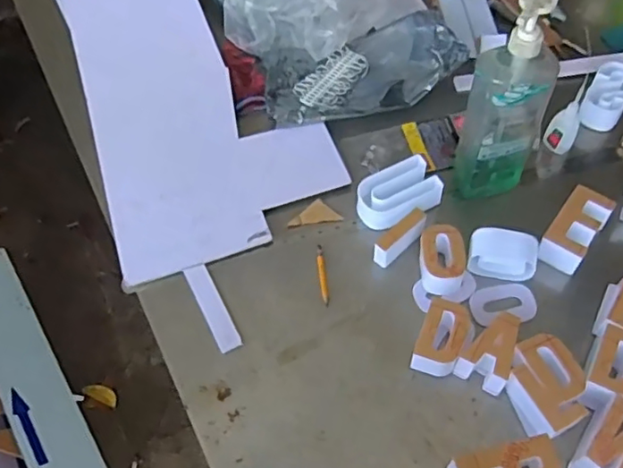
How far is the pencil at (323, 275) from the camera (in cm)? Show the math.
Opposite edges: (318, 245), (326, 305)
Real size across the line of sight ≈ 8.0 cm
Size in pixels = √((326 − 318)² + (305 − 245)²) = 61 px
Focal length ≈ 570 px
Depth = focal length × real size / size in pixels = 570 × 8.0 / 61 = 74.8 cm
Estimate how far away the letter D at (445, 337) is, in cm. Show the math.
Opposite edges: (456, 303), (429, 375)
Real size across the line of sight ≈ 9.2 cm
Size in pixels = √((456 − 429)² + (375 − 303)²) = 77 px
Depth = focal length × real size / size in pixels = 570 × 9.2 / 77 = 68.1 cm
